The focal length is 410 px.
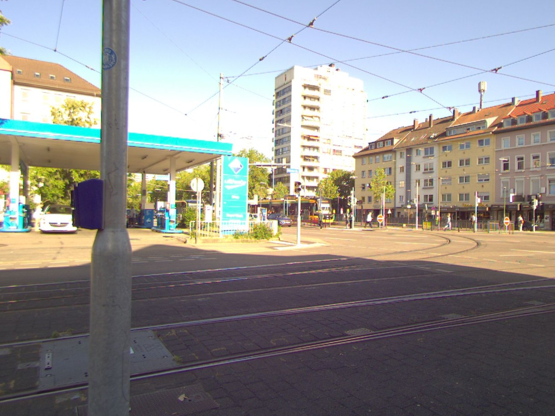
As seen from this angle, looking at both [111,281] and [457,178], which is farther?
[457,178]

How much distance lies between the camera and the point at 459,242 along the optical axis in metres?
18.4

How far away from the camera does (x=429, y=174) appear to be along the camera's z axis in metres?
73.2

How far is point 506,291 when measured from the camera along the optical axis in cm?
703

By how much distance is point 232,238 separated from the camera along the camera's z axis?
61.6 feet

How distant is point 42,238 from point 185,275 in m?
11.6

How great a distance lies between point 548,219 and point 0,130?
205 ft

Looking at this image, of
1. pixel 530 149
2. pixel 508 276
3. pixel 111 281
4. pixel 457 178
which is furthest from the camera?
pixel 457 178

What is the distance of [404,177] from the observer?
257 feet

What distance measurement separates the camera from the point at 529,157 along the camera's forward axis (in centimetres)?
5770

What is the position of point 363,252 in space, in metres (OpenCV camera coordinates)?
(2.91, 1.45, 13.75)

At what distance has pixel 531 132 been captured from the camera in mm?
57530

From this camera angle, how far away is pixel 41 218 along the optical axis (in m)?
21.1

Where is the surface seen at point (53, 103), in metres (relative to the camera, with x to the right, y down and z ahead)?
(-30.35, -13.57, 56.71)

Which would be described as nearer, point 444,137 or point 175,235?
point 175,235

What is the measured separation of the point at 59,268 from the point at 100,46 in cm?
949

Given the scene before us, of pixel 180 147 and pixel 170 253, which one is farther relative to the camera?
pixel 180 147

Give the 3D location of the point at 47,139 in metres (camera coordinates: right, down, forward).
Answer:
(-11.86, -3.42, 21.58)

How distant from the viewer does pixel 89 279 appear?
798cm

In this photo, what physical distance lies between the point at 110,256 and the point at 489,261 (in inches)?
452

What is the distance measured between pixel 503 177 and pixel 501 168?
4.48 ft

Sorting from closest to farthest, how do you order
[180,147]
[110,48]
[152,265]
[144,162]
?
[110,48], [152,265], [180,147], [144,162]

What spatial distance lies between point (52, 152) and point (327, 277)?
81.4 feet
